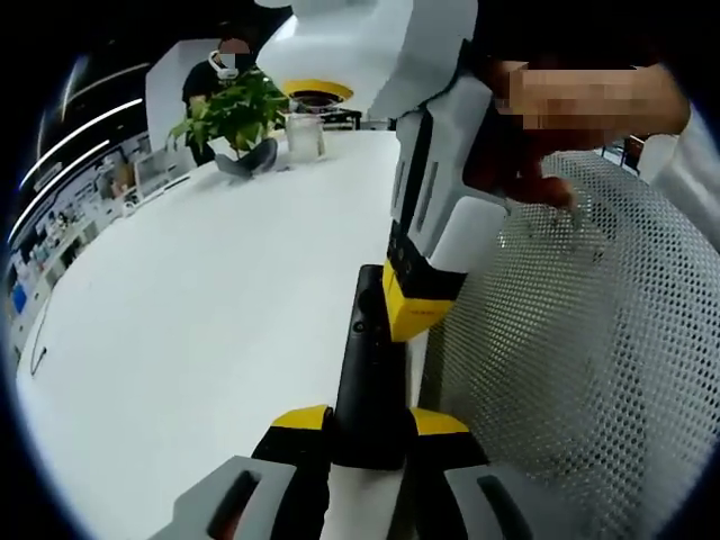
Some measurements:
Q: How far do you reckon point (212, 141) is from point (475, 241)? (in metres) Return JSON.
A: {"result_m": 0.696}
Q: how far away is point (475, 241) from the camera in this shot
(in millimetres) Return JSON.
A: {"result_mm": 79}
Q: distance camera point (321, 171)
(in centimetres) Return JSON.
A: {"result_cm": 47.5}
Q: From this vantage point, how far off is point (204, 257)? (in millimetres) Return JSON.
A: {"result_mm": 244}
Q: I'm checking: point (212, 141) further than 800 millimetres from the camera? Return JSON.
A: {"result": false}
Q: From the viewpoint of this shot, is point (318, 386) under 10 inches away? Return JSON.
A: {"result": true}
